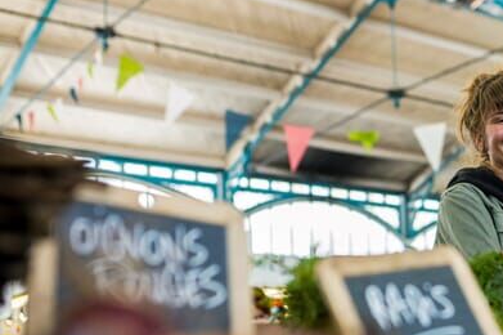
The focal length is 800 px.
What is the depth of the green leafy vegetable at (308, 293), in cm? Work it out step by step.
Edge pixels: (301, 258), (316, 331)
True span ≈ 8.4 cm
Span in pixels = √((316 − 301)² + (331 − 258)²) = 75 px
Depth = focal length × true span / span in pixels = 800 × 8.4 / 75 = 89.6 cm
